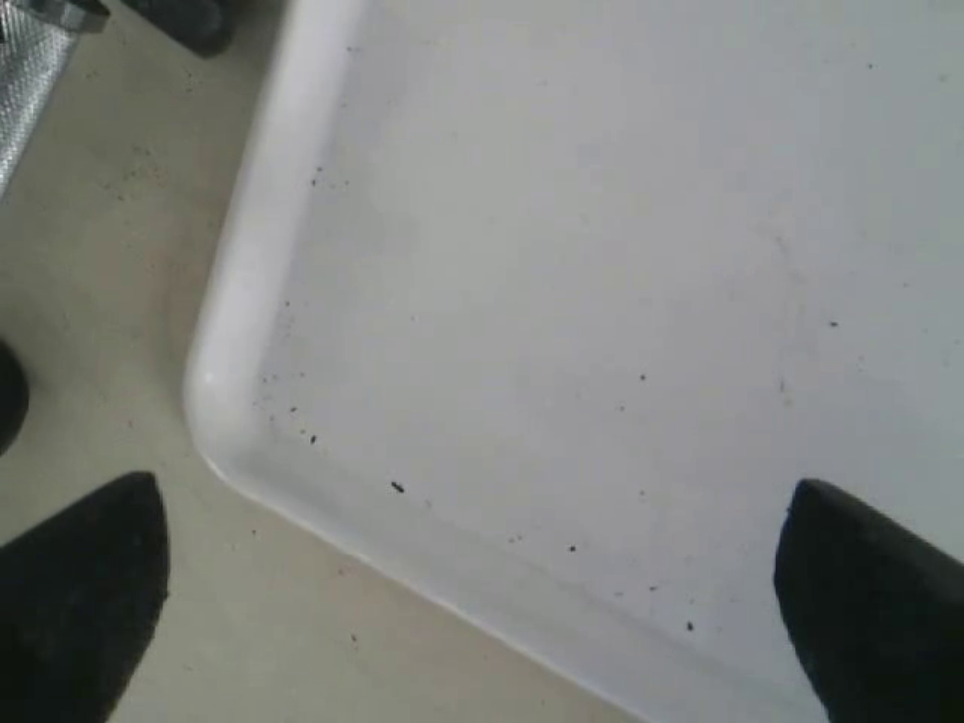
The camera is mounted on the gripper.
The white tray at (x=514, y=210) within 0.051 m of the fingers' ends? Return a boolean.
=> False
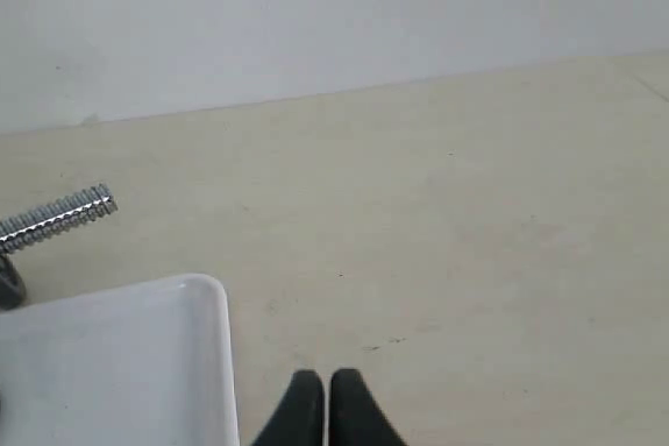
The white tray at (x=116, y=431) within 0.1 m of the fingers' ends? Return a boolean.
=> False
